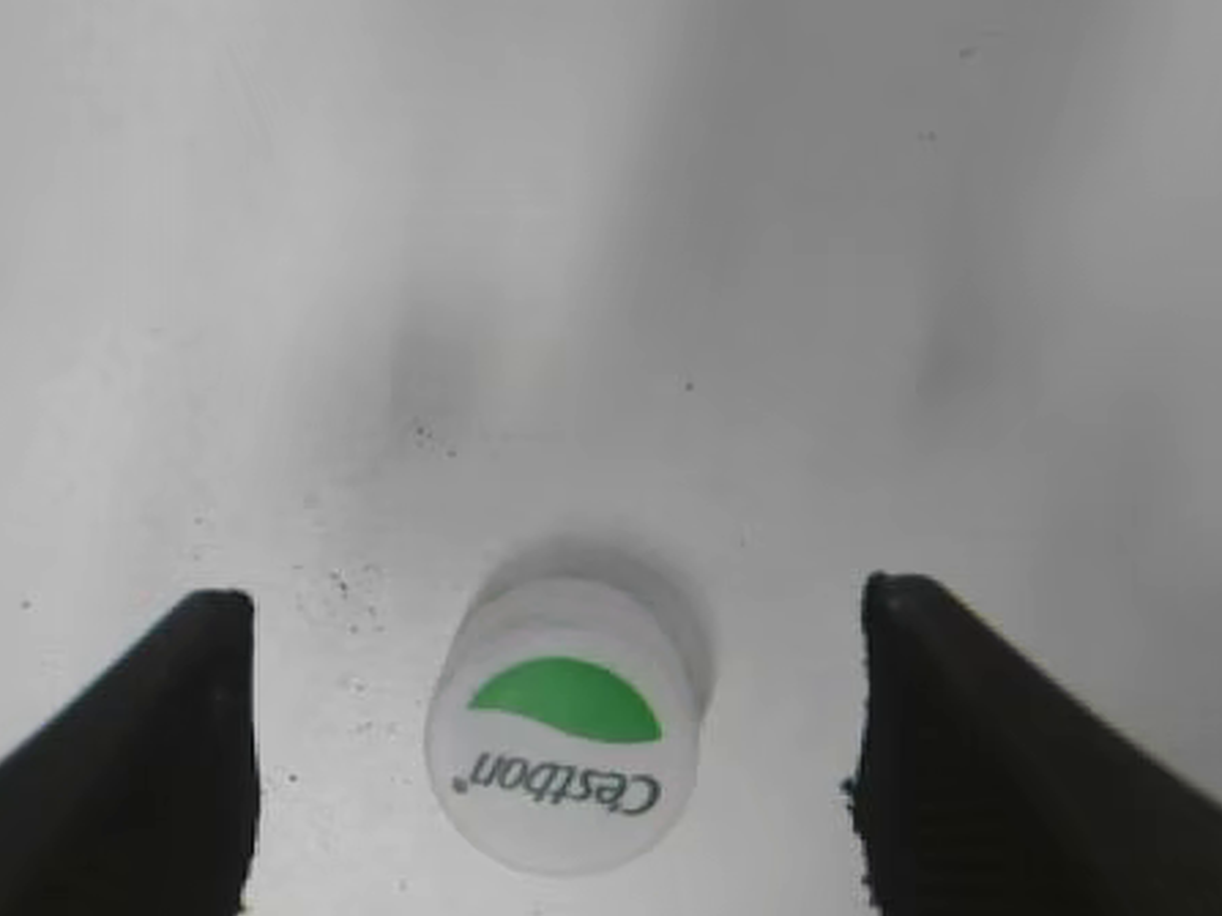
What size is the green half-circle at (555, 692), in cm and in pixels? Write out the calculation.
Actual span ~ 1.8 cm
Edge pixels: (495, 676), (656, 719)
Span in the image = sqrt((656 - 495)**2 + (719 - 676)**2) = 167 px
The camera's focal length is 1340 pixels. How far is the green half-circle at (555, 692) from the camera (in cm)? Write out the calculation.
Depth = focal length * actual span / span in the image = 1340 * 1.8 / 167 = 14.4 cm
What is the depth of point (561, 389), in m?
0.153
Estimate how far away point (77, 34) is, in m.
0.149
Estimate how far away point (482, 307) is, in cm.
15.2
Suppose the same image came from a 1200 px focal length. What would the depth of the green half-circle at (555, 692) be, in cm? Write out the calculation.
Depth = focal length * actual span / span in the image = 1200 * 1.8 / 167 = 12.9 cm
